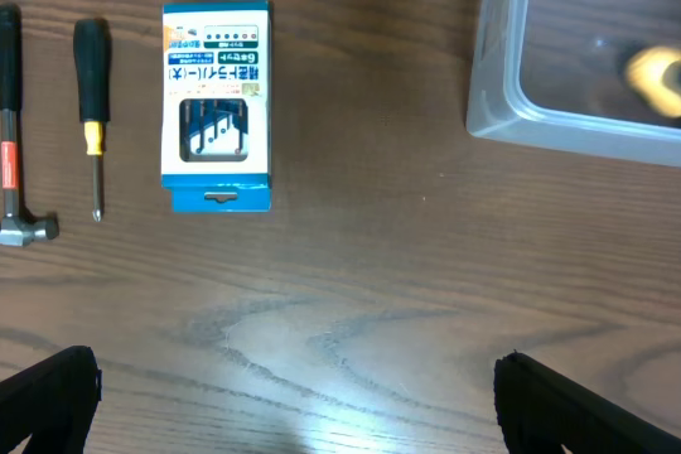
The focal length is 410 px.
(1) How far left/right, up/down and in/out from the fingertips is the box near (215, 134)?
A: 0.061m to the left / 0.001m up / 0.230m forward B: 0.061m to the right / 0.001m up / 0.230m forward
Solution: A
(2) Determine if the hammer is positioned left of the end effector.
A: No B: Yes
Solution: B
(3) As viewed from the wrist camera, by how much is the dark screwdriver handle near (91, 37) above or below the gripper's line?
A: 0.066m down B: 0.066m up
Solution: B
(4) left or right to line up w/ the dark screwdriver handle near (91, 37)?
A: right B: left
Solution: B
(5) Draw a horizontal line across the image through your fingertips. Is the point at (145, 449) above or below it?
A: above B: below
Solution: B
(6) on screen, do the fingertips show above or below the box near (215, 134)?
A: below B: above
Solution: A
